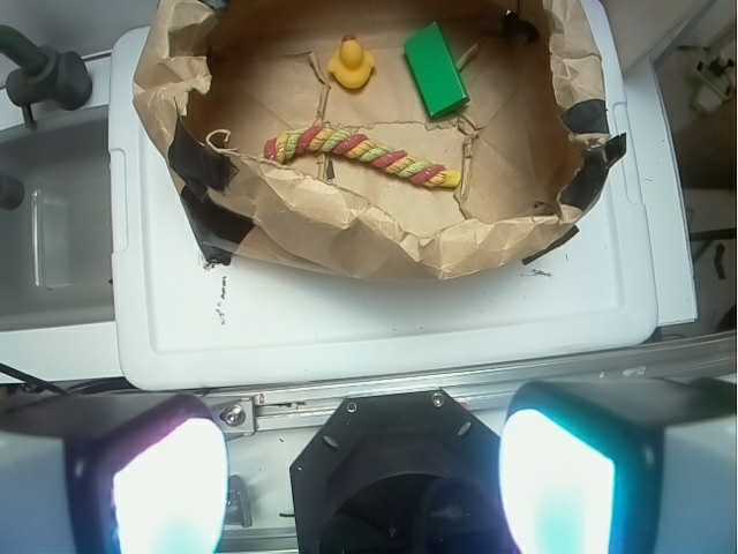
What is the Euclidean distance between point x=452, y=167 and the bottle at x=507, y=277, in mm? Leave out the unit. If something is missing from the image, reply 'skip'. skip
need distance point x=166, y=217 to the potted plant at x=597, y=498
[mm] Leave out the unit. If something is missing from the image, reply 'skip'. skip
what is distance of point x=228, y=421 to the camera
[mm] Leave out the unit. 276
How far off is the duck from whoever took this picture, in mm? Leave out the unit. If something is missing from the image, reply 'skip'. 272
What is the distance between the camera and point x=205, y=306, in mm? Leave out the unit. 285
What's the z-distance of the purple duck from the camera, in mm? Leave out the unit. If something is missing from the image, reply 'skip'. skip
